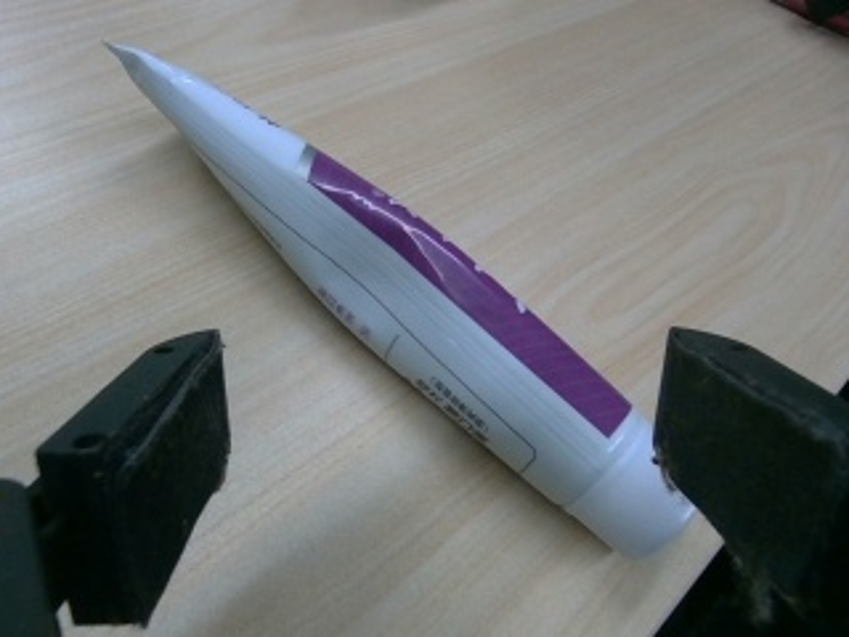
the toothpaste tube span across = 33 millimetres
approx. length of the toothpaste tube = 194 millimetres
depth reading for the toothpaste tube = 141 millimetres
